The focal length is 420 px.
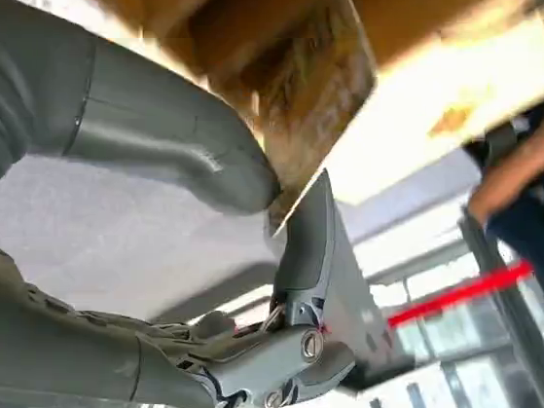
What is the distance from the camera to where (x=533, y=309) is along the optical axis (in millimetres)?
2809

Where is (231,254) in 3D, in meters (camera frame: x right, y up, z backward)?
(-0.265, -0.330, -2.739)

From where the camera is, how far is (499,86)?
43.2 centimetres

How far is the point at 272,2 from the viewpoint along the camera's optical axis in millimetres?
151

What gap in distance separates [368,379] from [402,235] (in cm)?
193.1

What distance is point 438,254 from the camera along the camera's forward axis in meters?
2.93

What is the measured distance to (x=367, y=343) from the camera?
110.1 cm

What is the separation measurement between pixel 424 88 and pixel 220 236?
210.3cm

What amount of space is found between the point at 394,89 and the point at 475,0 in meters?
0.27

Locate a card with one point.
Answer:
(319,92)

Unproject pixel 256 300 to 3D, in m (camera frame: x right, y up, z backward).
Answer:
(-0.109, -0.676, -2.943)

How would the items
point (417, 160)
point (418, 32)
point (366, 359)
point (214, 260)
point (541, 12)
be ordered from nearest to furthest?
point (418, 32) → point (541, 12) → point (417, 160) → point (366, 359) → point (214, 260)

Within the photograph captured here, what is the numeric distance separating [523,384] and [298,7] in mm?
3372

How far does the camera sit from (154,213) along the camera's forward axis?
202.8cm

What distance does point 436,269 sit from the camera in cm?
293.9

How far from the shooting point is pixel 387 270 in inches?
120.52

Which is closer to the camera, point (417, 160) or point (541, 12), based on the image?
point (541, 12)

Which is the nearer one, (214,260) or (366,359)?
(366,359)
